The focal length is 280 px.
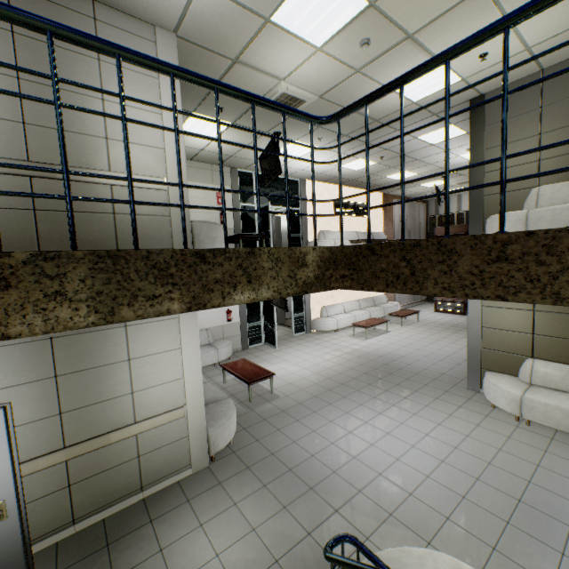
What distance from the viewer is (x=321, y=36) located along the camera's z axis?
4.38 meters

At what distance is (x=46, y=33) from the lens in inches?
47.1

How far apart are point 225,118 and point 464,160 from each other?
30.2ft

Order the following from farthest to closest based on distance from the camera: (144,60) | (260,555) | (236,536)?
1. (236,536)
2. (260,555)
3. (144,60)

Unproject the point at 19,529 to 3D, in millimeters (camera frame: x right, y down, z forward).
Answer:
(-2822, 2605, 3025)

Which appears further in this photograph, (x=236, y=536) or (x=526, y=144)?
(x=526, y=144)

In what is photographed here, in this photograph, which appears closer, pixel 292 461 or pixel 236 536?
pixel 236 536

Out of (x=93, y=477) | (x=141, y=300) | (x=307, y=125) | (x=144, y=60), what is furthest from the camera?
(x=307, y=125)

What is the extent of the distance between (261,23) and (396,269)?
4501mm

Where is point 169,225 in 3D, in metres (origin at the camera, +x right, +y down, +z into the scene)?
(-1.74, -0.89, 4.29)

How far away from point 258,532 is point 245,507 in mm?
439

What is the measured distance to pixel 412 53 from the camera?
191 inches

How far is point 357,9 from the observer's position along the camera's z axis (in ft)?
12.8

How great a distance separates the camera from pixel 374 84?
5.68 meters

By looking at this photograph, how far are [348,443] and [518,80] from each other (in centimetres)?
790

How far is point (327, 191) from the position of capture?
13305mm

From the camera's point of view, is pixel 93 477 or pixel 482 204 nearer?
pixel 93 477

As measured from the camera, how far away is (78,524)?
3746 millimetres

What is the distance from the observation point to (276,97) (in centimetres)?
586

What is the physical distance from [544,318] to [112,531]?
8203 millimetres

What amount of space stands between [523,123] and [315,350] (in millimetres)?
8261

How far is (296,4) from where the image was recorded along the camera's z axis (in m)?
3.79

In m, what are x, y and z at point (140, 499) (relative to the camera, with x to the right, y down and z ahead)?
(-2.12, 3.17, 4.20)
